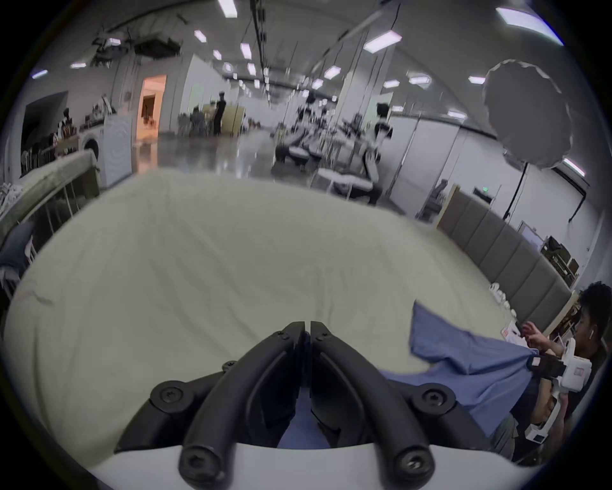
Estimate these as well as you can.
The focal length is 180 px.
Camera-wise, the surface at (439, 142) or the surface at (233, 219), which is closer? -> The surface at (233, 219) sits closer.
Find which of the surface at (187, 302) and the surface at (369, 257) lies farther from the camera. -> My answer is the surface at (369, 257).
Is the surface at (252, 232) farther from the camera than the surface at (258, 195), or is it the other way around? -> The surface at (258, 195) is more distant.
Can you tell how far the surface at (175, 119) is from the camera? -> Roughly 415.7 centimetres from the viewpoint.
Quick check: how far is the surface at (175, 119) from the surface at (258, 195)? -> ~695.9 centimetres
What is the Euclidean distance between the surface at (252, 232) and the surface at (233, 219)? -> Straight line: 8.5 centimetres.
